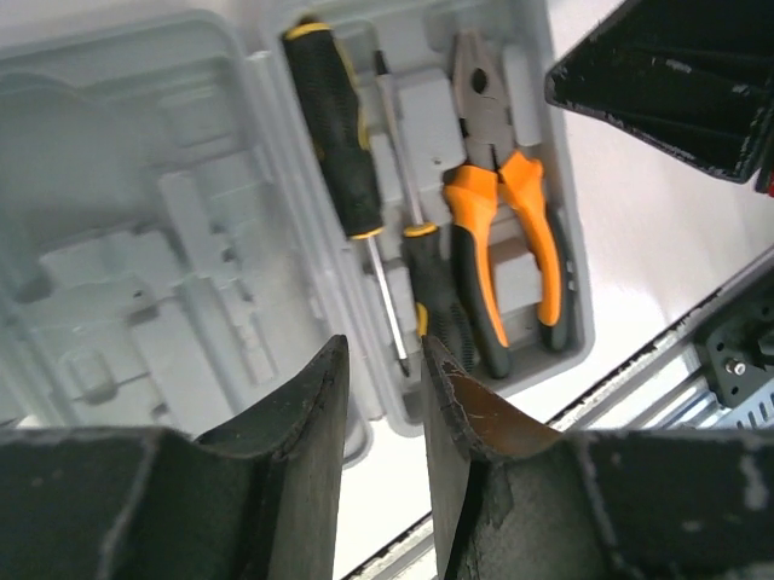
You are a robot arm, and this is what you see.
Looking from the camera, where would a wedge on the flat-blade screwdriver seen at x=321, y=67 stop it from drifting sideways into the pliers seen at x=496, y=168, right or left?
1) right
2) left
Answer:
1
After rotating the frame by 180°, which direction from the pliers seen at x=496, y=168, right or left, would you look to find the flat-blade screwdriver seen at x=321, y=67?
1) right
2) left
Answer:
1
